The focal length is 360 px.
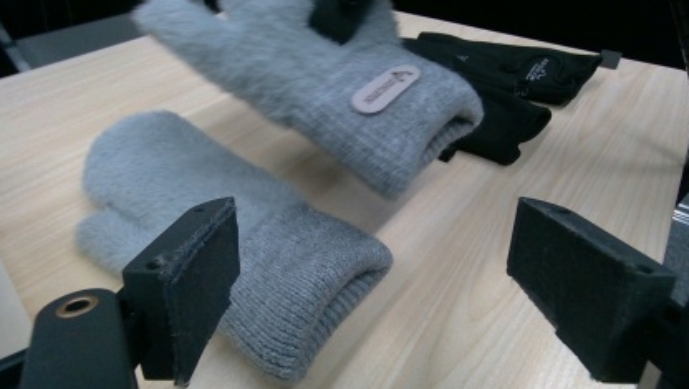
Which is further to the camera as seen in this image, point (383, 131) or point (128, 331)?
point (383, 131)

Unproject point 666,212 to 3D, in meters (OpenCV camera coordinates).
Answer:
(0.205, 0.012, 0.228)

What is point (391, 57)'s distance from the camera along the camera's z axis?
0.587ft

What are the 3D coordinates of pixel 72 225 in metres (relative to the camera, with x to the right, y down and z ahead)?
(-0.177, 0.020, 0.231)

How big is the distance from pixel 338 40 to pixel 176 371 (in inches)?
6.29

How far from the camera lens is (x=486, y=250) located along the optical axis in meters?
0.209

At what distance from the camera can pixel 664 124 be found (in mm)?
301

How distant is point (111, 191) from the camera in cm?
21.9

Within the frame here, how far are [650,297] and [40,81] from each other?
52.6 cm

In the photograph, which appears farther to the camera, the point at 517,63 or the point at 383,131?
the point at 517,63

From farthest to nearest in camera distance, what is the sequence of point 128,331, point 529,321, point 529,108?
1. point 529,108
2. point 529,321
3. point 128,331

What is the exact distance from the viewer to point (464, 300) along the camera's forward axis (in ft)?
0.610

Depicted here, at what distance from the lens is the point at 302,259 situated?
0.167 meters

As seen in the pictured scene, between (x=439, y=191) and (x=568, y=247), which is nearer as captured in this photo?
(x=568, y=247)

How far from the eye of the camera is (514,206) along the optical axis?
235mm

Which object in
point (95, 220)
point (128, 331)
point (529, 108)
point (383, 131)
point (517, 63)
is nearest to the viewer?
point (128, 331)

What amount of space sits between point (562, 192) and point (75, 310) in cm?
26.8

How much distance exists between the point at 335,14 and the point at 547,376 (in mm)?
193

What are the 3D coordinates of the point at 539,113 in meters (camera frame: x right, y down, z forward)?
(0.155, -0.065, 0.286)

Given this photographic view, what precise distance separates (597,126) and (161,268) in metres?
0.350

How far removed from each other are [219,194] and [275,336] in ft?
0.318

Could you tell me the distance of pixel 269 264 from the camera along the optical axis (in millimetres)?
168

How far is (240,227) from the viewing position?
190 millimetres
